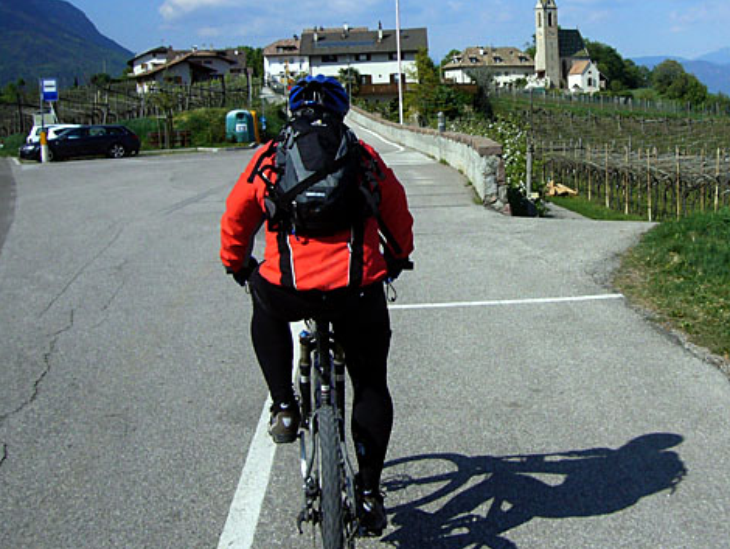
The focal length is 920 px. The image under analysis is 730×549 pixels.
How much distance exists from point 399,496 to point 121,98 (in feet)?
211

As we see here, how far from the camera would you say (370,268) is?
133 inches

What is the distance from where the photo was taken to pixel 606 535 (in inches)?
150

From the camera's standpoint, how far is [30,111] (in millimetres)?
73230

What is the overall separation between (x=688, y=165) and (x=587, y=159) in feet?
19.3

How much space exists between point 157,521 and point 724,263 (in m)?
6.16

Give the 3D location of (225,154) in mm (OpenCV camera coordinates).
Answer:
(-5417, -4679, 36126)

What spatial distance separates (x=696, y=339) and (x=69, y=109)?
60.0m

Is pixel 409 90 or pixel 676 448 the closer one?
pixel 676 448

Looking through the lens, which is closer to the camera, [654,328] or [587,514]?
[587,514]

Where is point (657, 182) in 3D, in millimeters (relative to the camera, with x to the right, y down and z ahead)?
(13854, -4340, 42844)

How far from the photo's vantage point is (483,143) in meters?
15.4

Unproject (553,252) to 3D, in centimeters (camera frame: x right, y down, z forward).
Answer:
(218, -25, 1053)

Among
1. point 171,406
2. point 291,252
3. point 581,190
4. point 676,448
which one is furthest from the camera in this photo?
point 581,190

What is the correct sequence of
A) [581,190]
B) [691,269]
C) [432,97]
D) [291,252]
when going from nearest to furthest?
[291,252] < [691,269] < [581,190] < [432,97]

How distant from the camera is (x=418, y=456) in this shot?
468 centimetres

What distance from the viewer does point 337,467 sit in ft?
10.4

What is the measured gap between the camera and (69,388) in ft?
20.4

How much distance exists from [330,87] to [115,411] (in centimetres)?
301

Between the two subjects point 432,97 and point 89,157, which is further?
point 432,97

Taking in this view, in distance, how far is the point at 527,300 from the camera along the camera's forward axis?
27.2 ft

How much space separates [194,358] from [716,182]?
34586 millimetres

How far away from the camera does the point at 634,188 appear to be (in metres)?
46.4
